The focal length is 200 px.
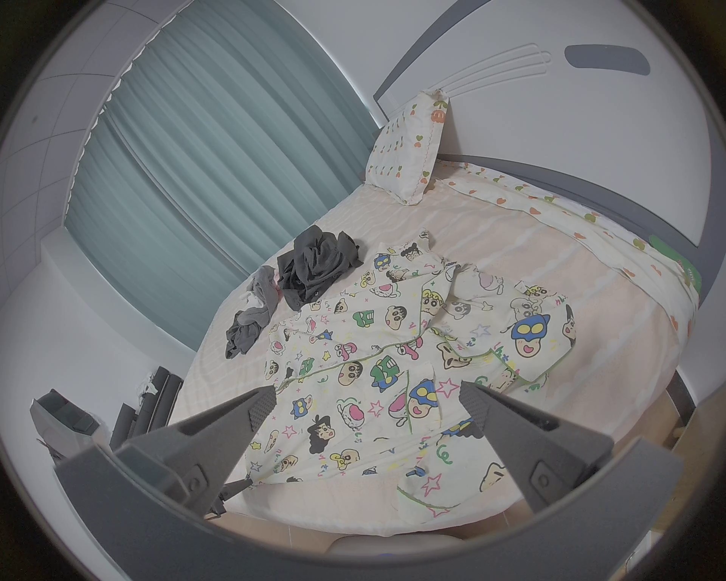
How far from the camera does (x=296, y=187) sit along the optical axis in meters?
1.363

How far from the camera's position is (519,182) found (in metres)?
0.372

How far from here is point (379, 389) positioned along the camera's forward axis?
10.48 inches

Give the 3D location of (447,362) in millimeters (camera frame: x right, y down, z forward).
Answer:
(107, 91, 227)

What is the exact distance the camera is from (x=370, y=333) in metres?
0.351

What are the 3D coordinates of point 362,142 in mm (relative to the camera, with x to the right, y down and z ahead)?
(-1, -1162, 1317)

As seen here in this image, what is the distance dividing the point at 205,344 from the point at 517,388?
5.175 feet

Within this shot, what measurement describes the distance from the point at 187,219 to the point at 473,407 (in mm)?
2066

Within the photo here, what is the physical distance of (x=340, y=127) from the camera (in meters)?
1.211

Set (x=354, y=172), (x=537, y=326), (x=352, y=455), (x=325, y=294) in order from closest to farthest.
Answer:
(x=537, y=326)
(x=352, y=455)
(x=325, y=294)
(x=354, y=172)

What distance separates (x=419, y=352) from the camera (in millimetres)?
261

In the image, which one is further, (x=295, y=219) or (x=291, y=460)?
(x=295, y=219)

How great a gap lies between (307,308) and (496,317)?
0.417 metres

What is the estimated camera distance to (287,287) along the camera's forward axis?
0.555 metres

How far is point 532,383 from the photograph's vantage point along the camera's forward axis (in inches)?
6.11

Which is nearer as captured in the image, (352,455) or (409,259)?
(352,455)

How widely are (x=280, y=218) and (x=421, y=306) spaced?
1530 mm

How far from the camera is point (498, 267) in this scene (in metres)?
0.286

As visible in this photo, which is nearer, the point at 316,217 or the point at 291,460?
the point at 291,460

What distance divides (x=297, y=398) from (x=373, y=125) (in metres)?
1.739

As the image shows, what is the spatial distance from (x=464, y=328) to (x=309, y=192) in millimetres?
1520

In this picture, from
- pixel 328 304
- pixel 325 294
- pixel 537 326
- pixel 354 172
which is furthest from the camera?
pixel 354 172

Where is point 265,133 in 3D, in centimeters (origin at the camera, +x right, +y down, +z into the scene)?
(-70.2, -113.2, 108.5)
